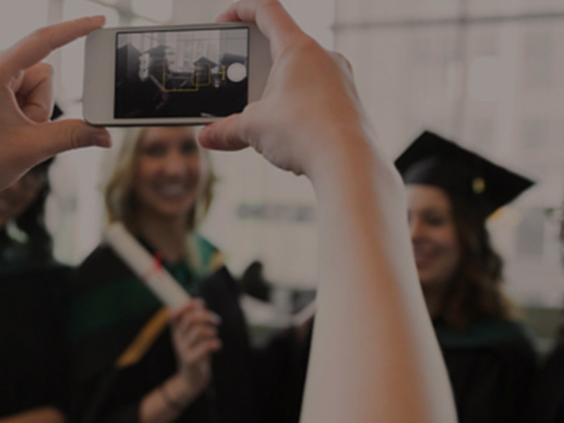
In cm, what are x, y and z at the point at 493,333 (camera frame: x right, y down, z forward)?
(71, 41, 260)

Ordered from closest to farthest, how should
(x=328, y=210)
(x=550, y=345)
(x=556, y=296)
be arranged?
1. (x=328, y=210)
2. (x=550, y=345)
3. (x=556, y=296)

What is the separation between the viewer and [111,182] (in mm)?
2742

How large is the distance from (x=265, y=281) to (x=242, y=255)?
234 cm

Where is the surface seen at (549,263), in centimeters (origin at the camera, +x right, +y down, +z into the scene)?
(161, 32, 466)

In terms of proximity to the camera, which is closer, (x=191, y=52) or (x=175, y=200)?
(x=191, y=52)

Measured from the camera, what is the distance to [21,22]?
4582 mm

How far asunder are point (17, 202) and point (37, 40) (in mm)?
2095

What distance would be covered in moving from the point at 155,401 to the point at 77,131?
1.93m

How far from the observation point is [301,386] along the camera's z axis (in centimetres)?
269

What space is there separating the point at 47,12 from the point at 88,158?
888 millimetres

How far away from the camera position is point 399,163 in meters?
2.74

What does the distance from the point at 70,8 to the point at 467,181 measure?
2977 mm

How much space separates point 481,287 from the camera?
2.64 metres

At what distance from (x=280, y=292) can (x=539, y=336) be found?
2002mm

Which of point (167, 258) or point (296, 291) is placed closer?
point (167, 258)

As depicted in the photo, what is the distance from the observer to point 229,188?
5632mm

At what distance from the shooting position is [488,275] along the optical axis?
2620mm

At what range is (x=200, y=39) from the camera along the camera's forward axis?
2.62 ft

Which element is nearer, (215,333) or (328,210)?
(328,210)

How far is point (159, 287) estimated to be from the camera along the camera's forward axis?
2402 mm

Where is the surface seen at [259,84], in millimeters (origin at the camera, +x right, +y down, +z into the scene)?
(-23, -130, 794)

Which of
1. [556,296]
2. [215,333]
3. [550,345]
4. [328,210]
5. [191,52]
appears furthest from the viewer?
[556,296]
